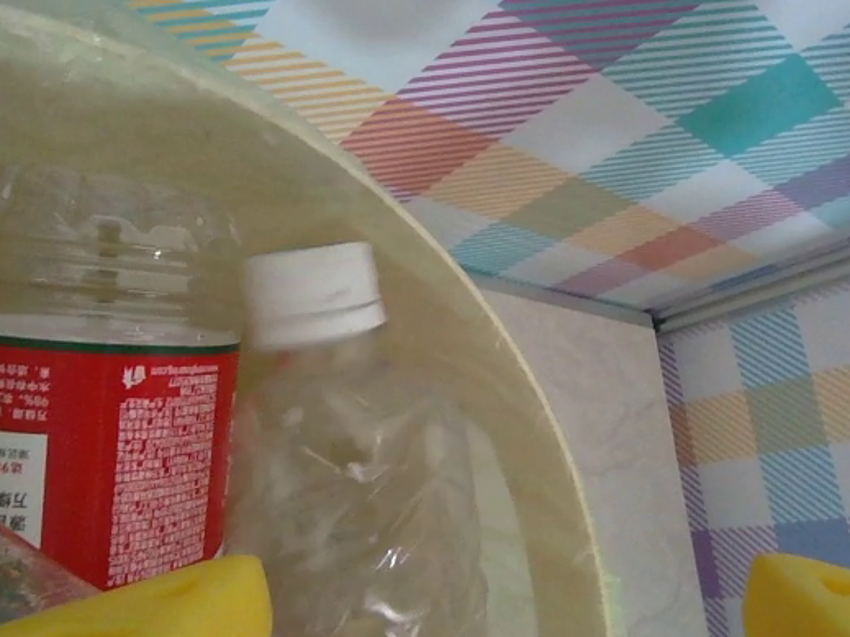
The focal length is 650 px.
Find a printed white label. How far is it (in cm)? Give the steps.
Location: (15, 457)
Edge pixels: (11, 528), (16, 433)
Apparent span = sqrt((16 - 11)^2 + (528 - 433)^2) = 95 px
Real span ≈ 1.9 cm
Distance = focal length * real span / apparent span = 650 * 1.9 / 95 = 13.0 cm
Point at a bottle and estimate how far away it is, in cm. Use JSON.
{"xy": [113, 320], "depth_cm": 13.2}
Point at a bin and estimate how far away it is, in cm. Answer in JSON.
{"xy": [92, 90], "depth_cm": 12.6}
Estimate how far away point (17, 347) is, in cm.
12.1
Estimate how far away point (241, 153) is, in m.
0.150
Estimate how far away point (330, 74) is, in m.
0.358
